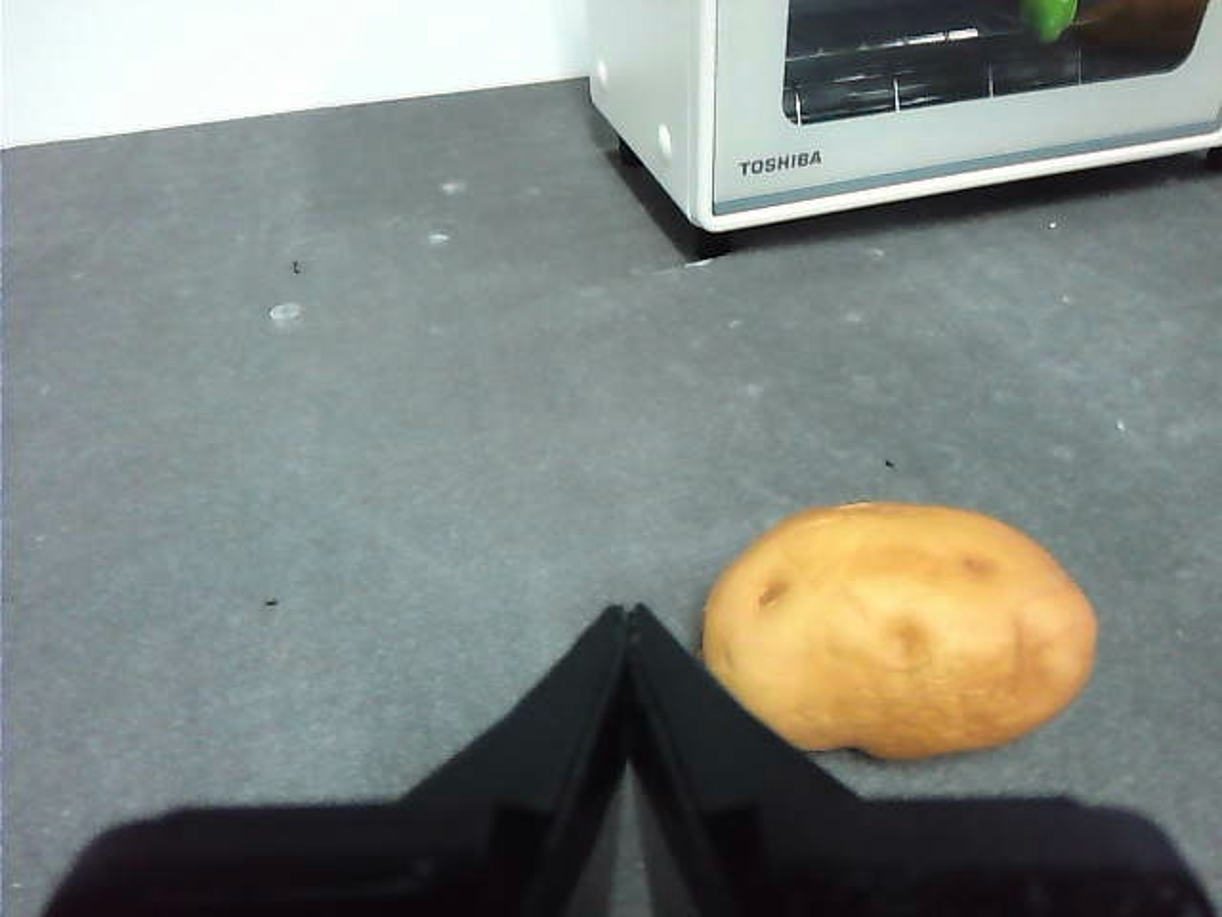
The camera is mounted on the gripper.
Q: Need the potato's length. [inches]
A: 3.6in
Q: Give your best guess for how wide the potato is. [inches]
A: 2.5in
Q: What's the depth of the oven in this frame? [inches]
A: 16.0in
